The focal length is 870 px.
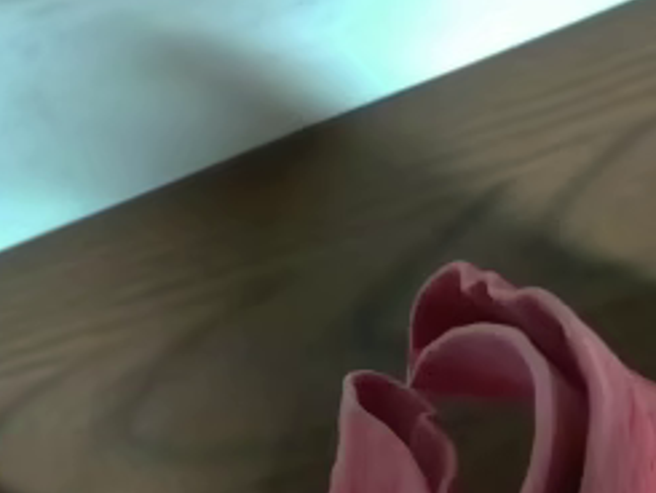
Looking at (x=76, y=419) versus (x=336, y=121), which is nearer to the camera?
(x=76, y=419)

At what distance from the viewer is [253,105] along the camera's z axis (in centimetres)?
39.6

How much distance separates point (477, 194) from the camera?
40.6 centimetres

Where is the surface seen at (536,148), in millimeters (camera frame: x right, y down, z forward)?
(101, -47, 413)

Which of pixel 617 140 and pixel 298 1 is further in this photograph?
pixel 617 140

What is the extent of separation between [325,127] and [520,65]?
10.3 centimetres

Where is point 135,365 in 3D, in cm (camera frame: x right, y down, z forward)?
(-8.2, 5.2, 39.1)

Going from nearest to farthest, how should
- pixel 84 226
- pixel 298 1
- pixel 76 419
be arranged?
pixel 298 1
pixel 76 419
pixel 84 226

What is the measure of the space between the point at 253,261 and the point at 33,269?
0.326ft

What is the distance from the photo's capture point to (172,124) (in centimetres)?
38.6

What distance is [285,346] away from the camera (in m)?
0.387

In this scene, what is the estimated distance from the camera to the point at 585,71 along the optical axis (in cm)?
42.7

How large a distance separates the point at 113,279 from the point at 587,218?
0.718 ft

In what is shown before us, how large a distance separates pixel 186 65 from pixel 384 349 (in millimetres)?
144

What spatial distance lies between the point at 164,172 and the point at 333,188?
3.06 inches

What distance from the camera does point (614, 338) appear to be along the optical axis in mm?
374

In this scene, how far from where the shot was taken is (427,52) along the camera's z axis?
0.412 meters

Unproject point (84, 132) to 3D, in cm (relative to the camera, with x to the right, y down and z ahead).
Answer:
(-9.7, -4.6, 36.8)

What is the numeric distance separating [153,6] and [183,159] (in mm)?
104

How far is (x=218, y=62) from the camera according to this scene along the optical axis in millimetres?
362

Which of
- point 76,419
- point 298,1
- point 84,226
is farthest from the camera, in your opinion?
point 84,226

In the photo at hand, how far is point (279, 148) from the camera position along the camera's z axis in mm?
426
